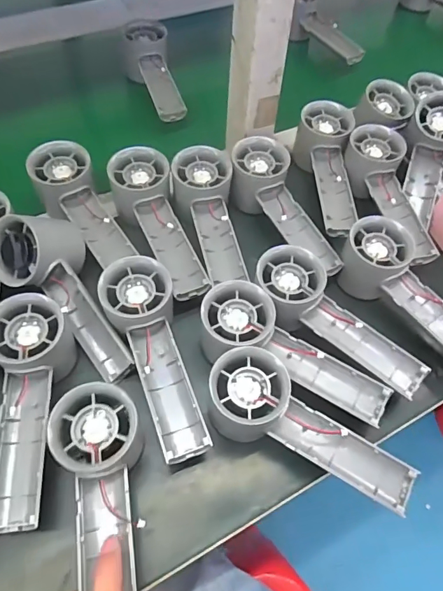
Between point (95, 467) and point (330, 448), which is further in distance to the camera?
point (330, 448)

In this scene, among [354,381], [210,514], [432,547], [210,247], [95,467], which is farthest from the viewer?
[432,547]

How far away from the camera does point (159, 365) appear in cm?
35.2

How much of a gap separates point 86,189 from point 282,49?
8.72 inches

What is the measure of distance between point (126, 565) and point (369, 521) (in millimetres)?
982

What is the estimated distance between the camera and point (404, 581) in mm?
1033

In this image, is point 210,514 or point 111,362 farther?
point 111,362

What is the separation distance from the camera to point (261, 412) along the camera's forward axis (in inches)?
12.39

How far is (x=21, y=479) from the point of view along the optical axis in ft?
1.00

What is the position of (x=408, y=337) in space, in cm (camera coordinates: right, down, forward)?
(17.1, 3.9, 40.5)

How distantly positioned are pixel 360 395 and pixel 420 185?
0.24 metres

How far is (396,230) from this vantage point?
1.292 feet

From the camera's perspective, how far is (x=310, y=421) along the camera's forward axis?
0.33 metres

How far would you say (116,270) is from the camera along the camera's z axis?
35.5 cm

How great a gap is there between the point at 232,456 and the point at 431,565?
966mm

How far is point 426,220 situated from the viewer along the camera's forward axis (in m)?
0.45

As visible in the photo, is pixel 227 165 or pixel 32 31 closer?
pixel 227 165

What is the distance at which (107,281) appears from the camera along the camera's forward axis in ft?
1.15

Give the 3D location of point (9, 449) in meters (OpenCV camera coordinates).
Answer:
(-0.147, 0.107, 0.309)

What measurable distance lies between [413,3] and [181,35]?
38.4 centimetres

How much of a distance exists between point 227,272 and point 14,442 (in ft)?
0.69

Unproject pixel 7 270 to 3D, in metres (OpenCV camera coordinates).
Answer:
(-0.178, -0.021, 0.370)

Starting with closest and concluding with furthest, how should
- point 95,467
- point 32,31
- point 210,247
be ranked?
point 95,467 → point 210,247 → point 32,31
